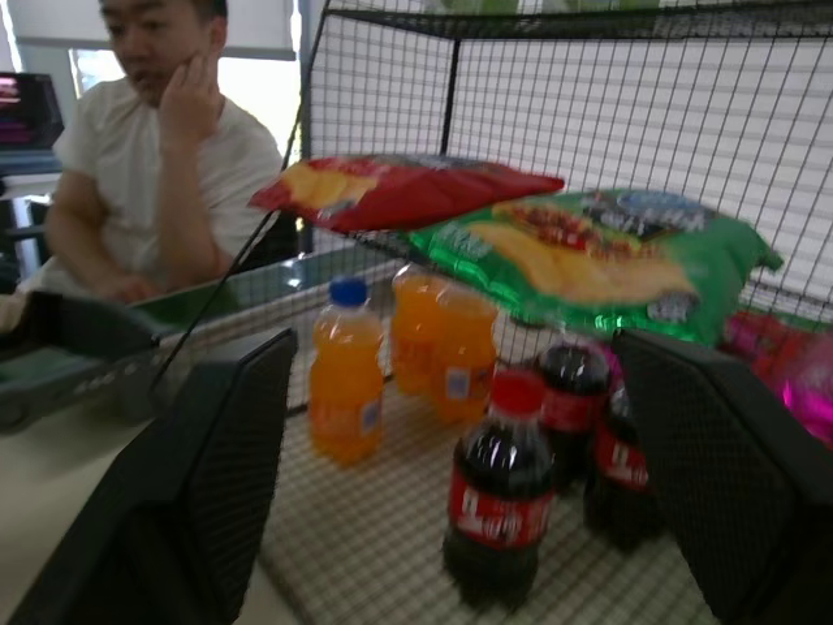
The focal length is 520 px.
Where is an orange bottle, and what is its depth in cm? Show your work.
Pixel: (345, 374)
Edge pixels: (311, 369), (382, 372)
Apparent span = sqrt((382 - 311)^2 + (372 - 369)^2) = 71 px
Real span ≈ 5.5 cm
Depth = focal length * real span / apparent span = 520 * 5.5 / 71 = 40.3 cm
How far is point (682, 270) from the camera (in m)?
0.216
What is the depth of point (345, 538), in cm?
36.1
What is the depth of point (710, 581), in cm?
7.1
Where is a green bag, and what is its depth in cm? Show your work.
Pixel: (596, 263)
Edge pixels: (420, 250), (750, 271)
Apparent span = sqrt((750 - 420)^2 + (271 - 250)^2) = 331 px
Real span ≈ 15.3 cm
Depth = focal length * real span / apparent span = 520 * 15.3 / 331 = 24.0 cm
